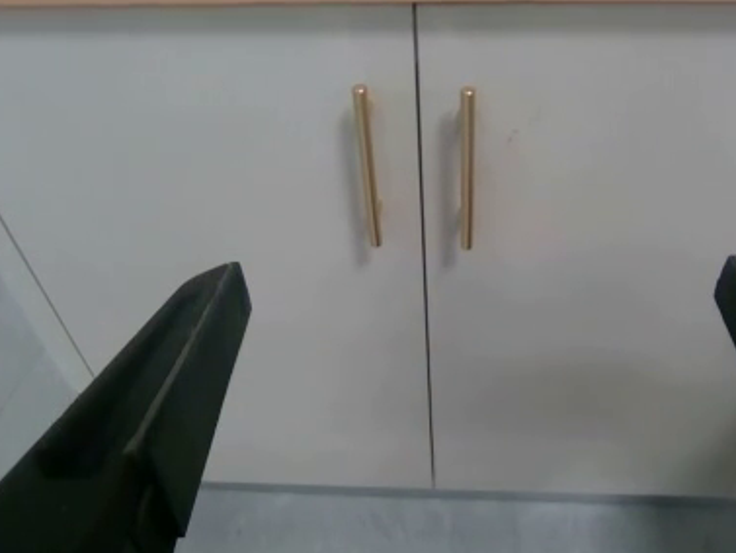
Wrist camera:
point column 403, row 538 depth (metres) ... 0.931
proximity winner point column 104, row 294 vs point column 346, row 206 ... point column 346, row 206
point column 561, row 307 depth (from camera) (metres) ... 0.619
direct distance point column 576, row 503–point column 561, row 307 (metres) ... 0.475
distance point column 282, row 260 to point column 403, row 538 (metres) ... 0.528
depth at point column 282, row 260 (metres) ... 0.622
